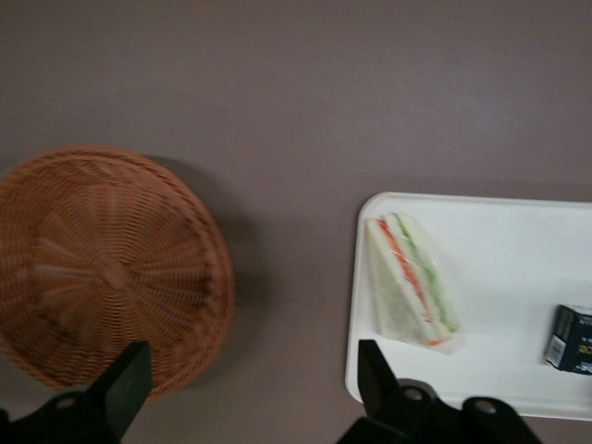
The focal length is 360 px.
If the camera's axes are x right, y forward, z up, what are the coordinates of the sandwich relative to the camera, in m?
0.140, 0.424, -0.103
